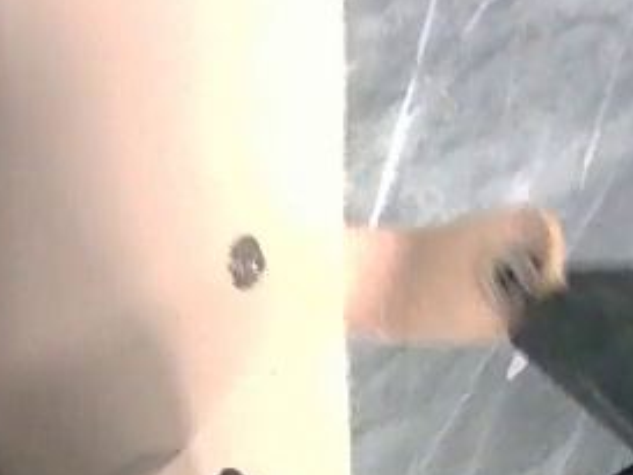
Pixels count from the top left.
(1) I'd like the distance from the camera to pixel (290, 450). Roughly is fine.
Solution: ~18cm
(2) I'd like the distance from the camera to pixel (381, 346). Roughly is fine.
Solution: ~24cm
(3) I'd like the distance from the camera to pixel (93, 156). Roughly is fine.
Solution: ~14cm
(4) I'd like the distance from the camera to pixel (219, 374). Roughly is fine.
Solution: ~16cm
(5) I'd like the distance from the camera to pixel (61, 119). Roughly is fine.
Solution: ~14cm
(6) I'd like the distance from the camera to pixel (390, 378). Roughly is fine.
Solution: ~25cm
